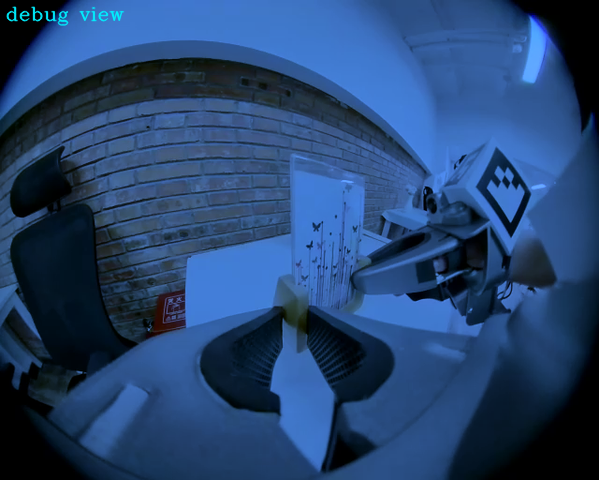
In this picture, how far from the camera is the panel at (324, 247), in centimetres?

11.2

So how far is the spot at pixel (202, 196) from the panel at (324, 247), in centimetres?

53.4

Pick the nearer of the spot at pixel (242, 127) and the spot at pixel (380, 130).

spot at pixel (242, 127)

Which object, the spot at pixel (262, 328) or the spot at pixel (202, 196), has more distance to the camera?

spot at pixel (202, 196)

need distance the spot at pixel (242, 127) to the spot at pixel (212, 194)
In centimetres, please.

28.0

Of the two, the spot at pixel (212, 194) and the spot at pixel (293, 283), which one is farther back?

spot at pixel (212, 194)

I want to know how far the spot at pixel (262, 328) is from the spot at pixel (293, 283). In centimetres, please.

3.9

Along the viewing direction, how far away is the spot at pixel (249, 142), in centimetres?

47.3

